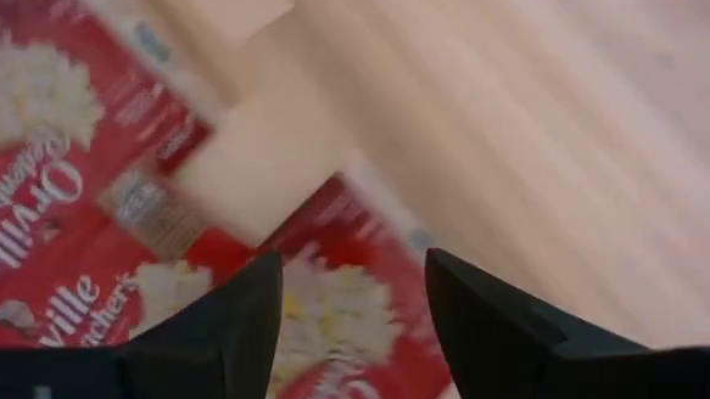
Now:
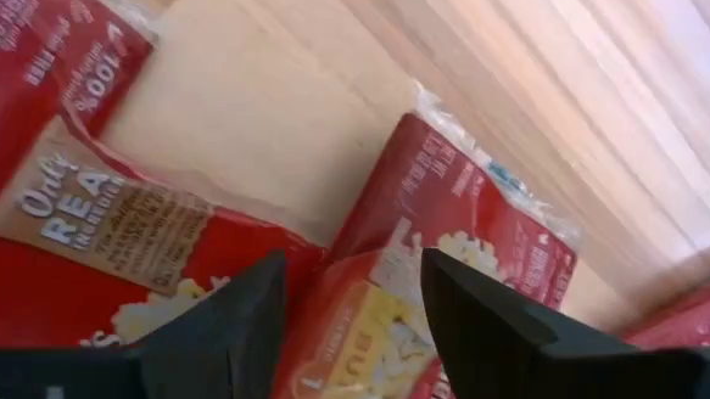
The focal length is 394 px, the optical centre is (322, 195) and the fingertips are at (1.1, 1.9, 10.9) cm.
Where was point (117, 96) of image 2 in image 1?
[184, 152]
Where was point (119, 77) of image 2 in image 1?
[187, 143]
